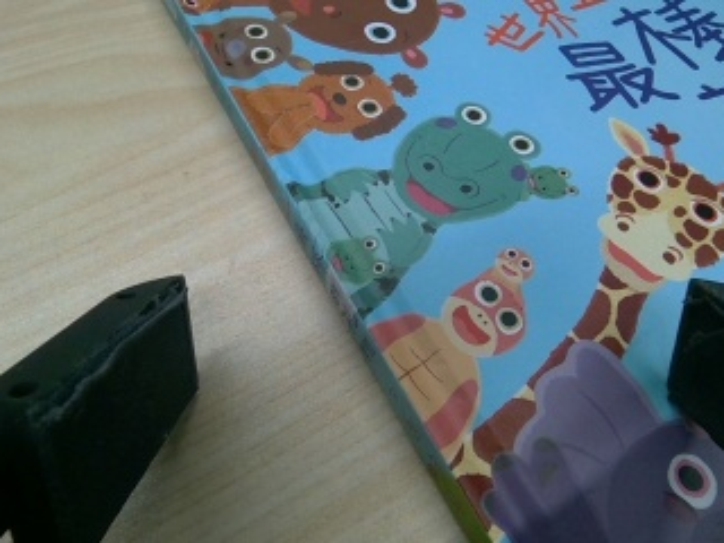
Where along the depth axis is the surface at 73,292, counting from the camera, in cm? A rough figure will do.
11cm

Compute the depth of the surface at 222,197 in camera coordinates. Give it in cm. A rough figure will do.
12cm

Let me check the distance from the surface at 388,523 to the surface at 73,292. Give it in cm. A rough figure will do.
8cm

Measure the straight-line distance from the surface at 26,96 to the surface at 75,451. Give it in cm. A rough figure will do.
12cm

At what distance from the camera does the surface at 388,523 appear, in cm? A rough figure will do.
9cm

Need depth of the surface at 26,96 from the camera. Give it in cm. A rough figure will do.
13cm

